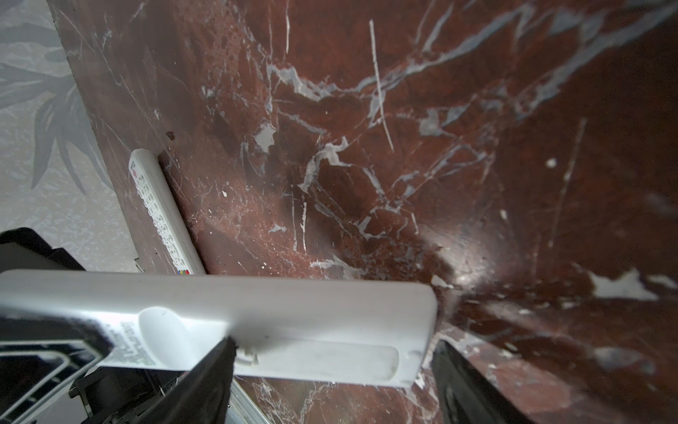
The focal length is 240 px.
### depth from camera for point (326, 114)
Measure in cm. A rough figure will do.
approx. 11 cm

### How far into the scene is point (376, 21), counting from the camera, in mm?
approx. 86 mm

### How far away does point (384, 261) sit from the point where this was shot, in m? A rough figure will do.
approx. 0.12 m

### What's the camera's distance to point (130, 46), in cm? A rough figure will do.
approx. 23 cm

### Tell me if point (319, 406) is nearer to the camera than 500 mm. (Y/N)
Y

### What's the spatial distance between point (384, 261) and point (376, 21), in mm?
approx. 92 mm

